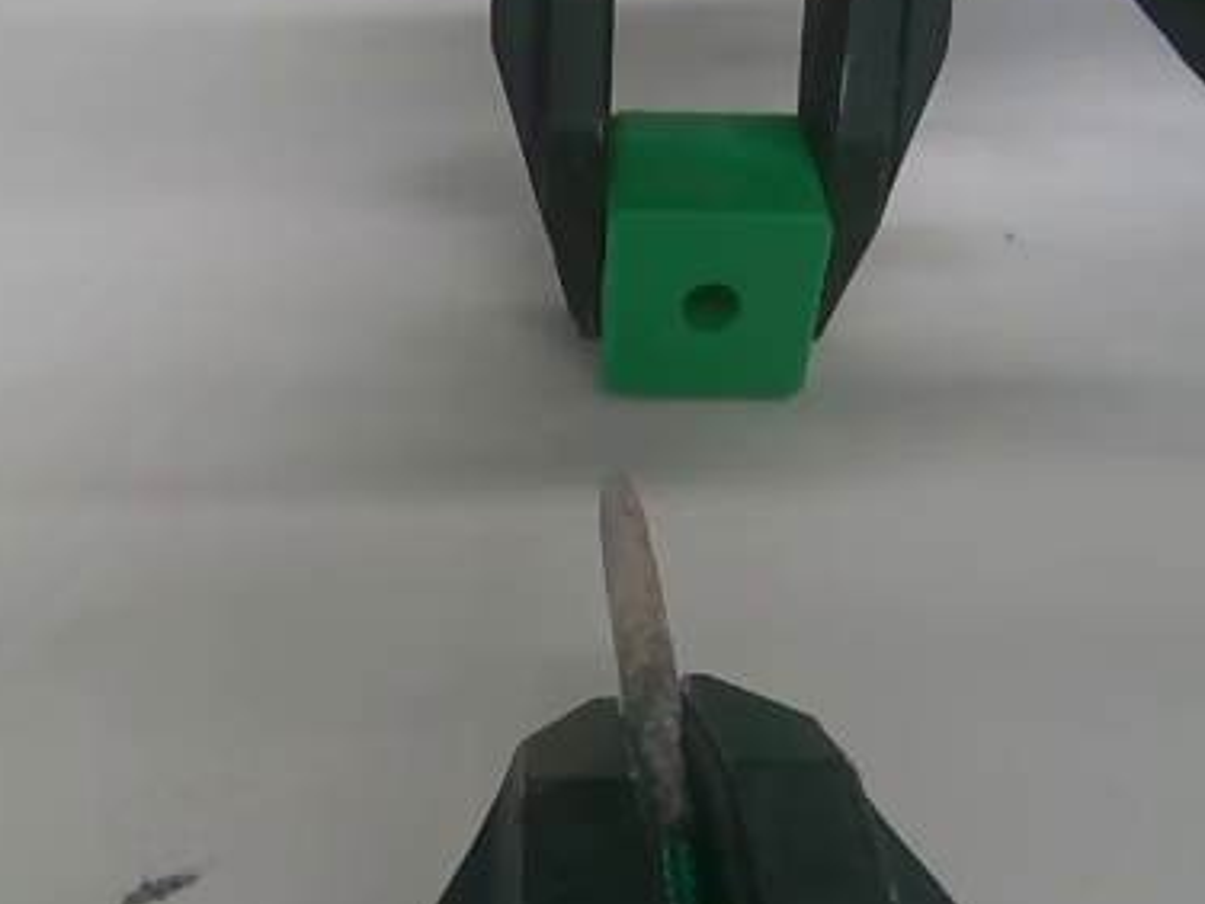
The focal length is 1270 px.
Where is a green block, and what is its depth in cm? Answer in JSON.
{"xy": [716, 209], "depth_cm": 15.7}
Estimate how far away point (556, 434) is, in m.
0.171
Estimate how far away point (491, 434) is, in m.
0.172
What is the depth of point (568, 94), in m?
0.161
